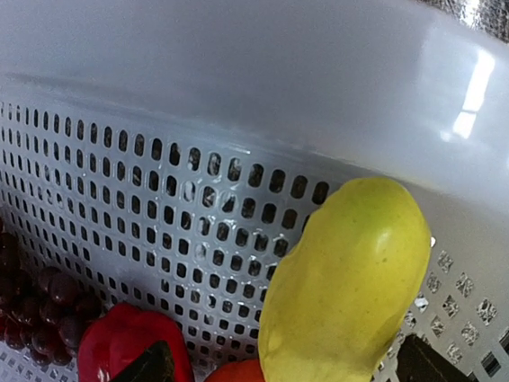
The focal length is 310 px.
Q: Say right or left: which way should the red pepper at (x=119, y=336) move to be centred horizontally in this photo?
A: Right.
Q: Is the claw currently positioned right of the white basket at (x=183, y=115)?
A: Yep.
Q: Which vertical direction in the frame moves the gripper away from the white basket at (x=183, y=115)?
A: Down.
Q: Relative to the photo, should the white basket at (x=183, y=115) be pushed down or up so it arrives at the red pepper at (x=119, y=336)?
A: Down.
